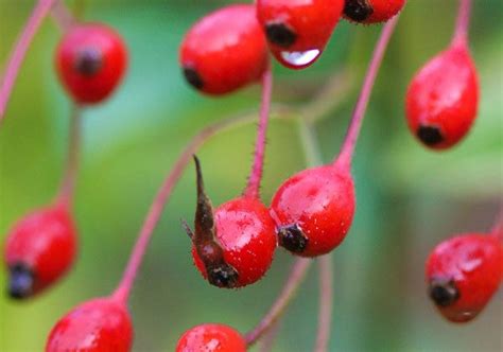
To pick up the curved stem at (365, 95), how wide is it across? Report lengths in mm. Return JSON.

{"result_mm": 1}

To pick up the glossy red fruit at (444, 99), how wide is it across? Report lengths in mm. Return JSON.

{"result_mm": 8}

From this vantage point, how far off is the glossy red fruit at (444, 99)? Report lengths in mm. Return JSON.

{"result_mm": 205}

Longest side of the curved stem at (365, 95) — how long? Report lengths in mm. Return JSON.

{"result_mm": 17}

Longest side of the glossy red fruit at (444, 99) — how long? Report lengths in mm. Return JSON.

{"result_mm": 12}

